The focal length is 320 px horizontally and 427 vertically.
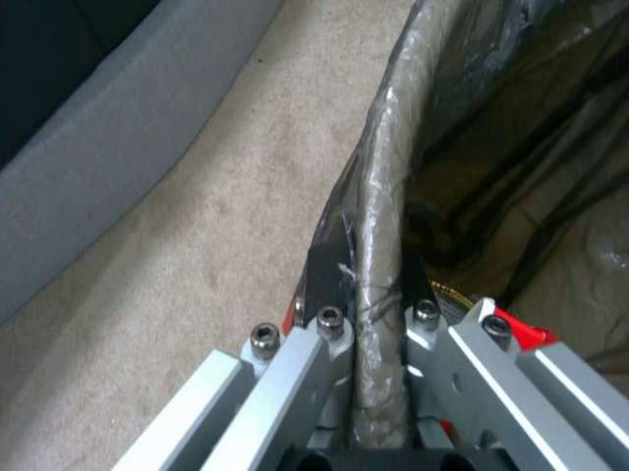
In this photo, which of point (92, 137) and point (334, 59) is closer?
point (92, 137)

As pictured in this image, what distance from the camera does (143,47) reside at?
514mm

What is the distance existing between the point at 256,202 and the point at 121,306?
279mm

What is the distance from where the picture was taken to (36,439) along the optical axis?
0.512 metres

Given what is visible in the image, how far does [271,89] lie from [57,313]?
535 millimetres

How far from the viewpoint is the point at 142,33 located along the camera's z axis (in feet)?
1.692

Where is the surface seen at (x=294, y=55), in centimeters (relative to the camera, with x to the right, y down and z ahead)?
(-4.6, -32.5, 74.1)

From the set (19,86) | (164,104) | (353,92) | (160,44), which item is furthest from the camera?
(353,92)

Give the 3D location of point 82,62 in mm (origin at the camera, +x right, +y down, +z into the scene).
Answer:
(-342, -200, 465)

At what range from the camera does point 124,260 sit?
1.997ft

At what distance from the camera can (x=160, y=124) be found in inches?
23.69

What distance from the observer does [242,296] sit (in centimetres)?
53.9

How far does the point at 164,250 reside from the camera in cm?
60.1

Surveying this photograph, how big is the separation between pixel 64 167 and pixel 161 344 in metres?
0.258

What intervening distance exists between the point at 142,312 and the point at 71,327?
0.460ft

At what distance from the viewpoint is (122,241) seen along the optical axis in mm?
625

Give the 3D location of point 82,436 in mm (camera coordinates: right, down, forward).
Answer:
(-365, 229, 501)

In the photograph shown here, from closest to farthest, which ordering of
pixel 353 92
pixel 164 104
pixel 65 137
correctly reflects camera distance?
pixel 65 137, pixel 164 104, pixel 353 92

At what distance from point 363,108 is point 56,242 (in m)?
0.594

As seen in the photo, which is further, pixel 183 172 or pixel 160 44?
pixel 183 172

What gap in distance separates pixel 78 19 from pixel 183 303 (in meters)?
0.351

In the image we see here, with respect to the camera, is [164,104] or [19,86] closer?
[19,86]

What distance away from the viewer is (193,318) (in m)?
0.539
